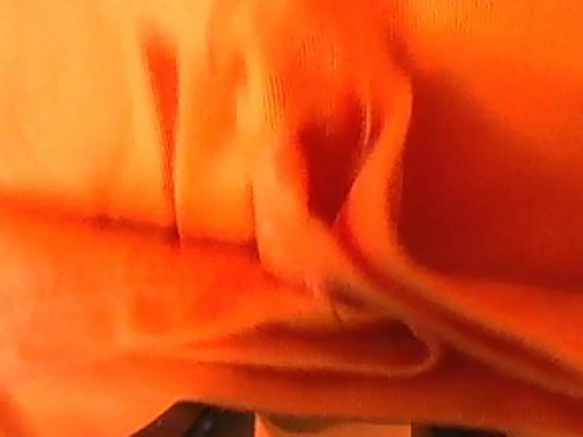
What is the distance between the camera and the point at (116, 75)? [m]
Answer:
I'd estimate 0.136 metres.
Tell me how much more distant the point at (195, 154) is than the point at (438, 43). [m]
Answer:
It's 0.021 metres deeper.
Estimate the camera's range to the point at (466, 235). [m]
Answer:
Maybe 0.119 metres.
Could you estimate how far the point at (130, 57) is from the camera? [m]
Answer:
Around 0.134 metres.
